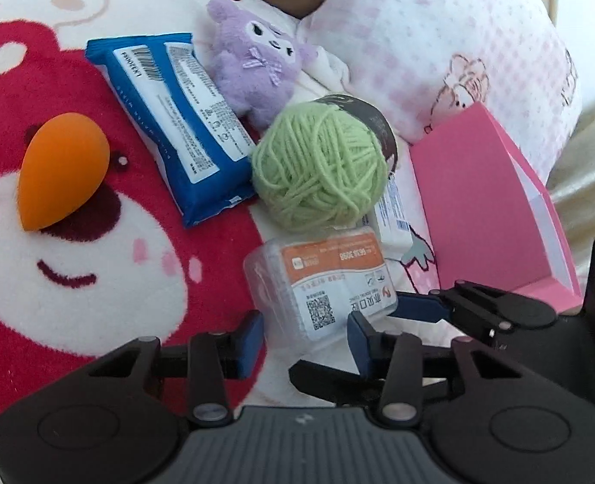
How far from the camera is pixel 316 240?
17.0cm

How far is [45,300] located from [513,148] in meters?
0.482

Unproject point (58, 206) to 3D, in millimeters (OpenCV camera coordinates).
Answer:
(-98, -15, 105)

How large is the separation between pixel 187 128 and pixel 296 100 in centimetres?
13.1

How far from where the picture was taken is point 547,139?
0.469 m

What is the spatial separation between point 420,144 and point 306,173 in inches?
9.94

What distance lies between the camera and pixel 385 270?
186 millimetres

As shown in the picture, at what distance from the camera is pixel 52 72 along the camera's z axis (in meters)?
0.128

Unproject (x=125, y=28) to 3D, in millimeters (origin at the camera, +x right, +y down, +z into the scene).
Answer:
(-124, -153, 170)

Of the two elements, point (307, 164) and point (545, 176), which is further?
point (545, 176)

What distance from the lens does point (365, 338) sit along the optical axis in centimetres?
11.3

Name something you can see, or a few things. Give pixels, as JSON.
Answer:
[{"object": "clear floss box", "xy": [322, 279]}]

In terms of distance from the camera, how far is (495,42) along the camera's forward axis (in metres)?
0.318

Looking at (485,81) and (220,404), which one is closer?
(220,404)

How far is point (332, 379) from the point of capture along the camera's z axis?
135 millimetres

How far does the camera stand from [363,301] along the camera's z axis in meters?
0.169

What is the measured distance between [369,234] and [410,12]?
0.270m

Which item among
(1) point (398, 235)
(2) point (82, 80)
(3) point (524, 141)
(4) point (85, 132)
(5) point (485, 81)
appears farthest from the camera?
(3) point (524, 141)
